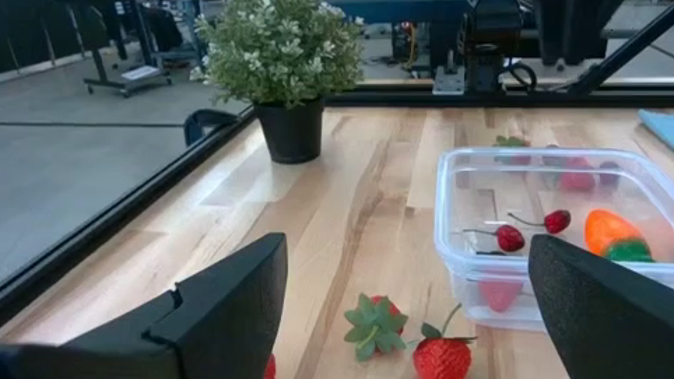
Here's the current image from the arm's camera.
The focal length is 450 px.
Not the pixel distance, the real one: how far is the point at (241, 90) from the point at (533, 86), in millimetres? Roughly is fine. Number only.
438

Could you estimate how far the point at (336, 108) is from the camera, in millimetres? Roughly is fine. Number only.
712

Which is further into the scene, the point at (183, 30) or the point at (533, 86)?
point at (183, 30)

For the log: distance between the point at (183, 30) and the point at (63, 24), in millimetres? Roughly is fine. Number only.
1015

